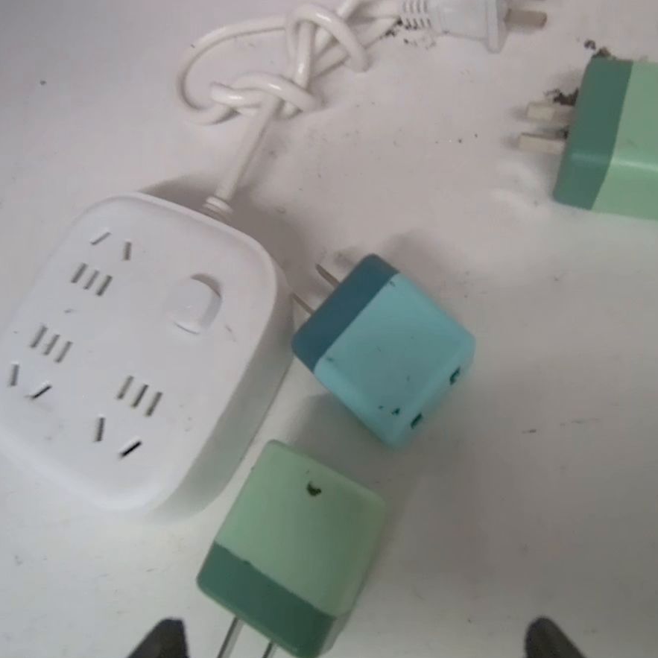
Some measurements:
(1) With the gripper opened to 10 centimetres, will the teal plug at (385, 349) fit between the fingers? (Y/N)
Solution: Y
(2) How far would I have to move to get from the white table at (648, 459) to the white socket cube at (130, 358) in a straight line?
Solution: 16 centimetres
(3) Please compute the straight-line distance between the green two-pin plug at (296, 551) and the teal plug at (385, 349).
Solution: 6 centimetres
